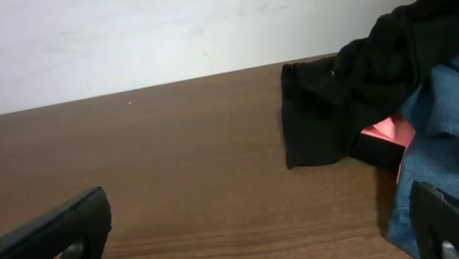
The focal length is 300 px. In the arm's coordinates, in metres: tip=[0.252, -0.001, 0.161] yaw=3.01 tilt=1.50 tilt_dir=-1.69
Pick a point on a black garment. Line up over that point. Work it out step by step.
Black garment: at (345, 90)
Going straight down, the gripper lands: below the picture
Error right in the picture ≈ 0.095 m
Error up in the picture ≈ 0.244 m
Picture right, in the arm's axes = (cos(yaw), sin(yaw)) = (cos(3.01), sin(3.01)) = (-0.991, 0.131)
Picture up, in the arm's axes = (-sin(yaw), cos(yaw)) = (-0.131, -0.991)
Move = error right × picture right + error up × picture up = 0.095 × (-0.991, 0.131) + 0.244 × (-0.131, -0.991) = (-0.126, -0.229) m
Goal = tip + move = (0.252, -0.001) + (-0.126, -0.229) = (0.126, -0.230) m
Distance to move = √((-0.126)² + (-0.229)²) = 0.261 m
Lined up before moving (within 0.02 m)? 0.261 ≥ 0.02, so no
